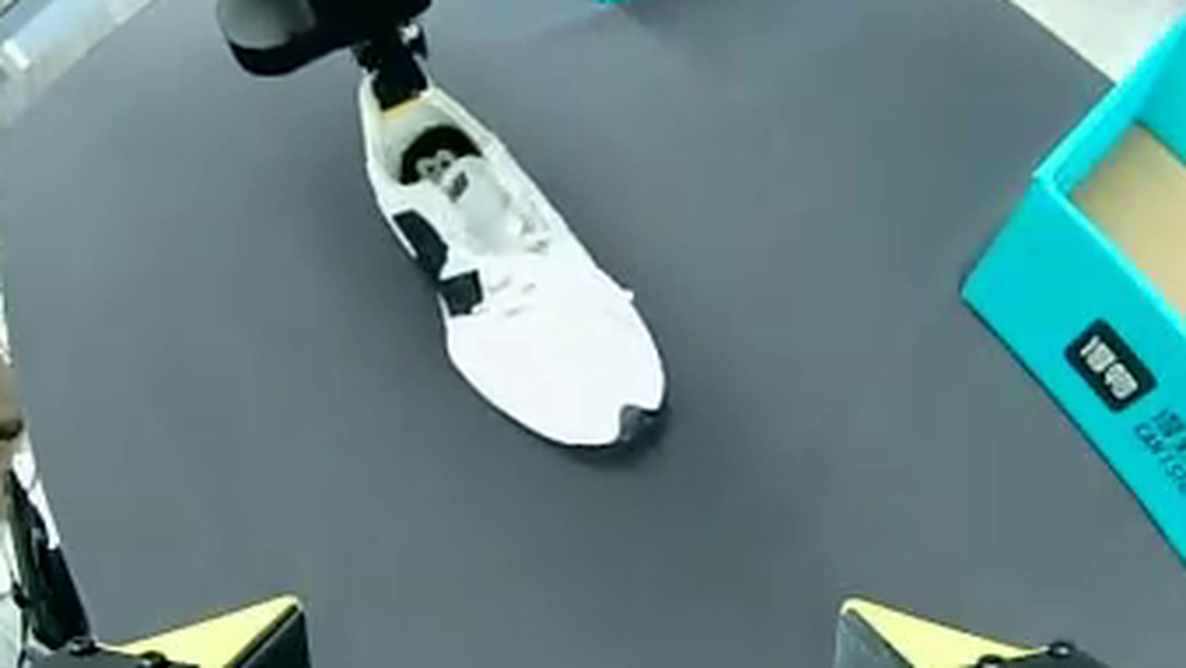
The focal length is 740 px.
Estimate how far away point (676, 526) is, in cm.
43.2
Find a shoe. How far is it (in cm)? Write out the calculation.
Position in the image: (547, 340)
Edges: (441, 312), (559, 214)
Apparent size = sqrt((559 - 441)^2 + (312 - 214)^2) = 153 px
Real size: about 9.9 cm
Distance from the camera = focal length * real size / apparent size = 740 * 9.9 / 153 = 47.9 cm
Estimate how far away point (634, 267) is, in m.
0.507
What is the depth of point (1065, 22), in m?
1.552
